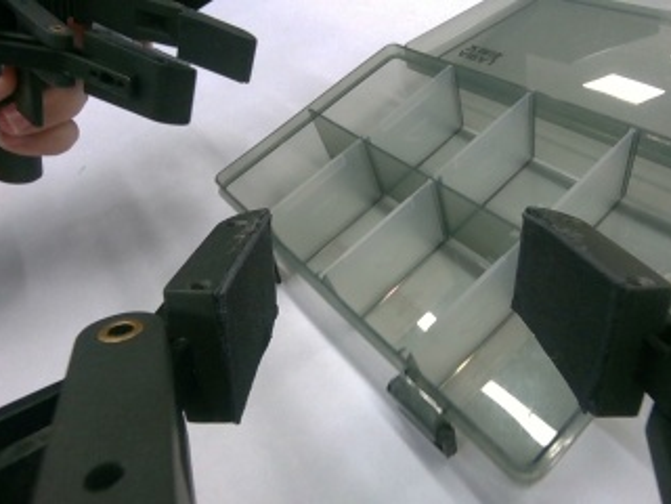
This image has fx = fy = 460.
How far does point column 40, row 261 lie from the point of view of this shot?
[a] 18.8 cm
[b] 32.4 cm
b
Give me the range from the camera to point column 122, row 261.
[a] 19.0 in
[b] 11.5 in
b
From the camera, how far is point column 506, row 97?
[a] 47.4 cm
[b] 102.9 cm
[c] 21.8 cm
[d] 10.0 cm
c
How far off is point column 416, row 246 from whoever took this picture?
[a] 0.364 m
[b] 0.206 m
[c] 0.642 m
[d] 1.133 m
b
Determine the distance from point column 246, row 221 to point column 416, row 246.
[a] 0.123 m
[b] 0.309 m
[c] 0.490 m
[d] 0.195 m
a
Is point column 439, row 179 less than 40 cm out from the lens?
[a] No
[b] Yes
b
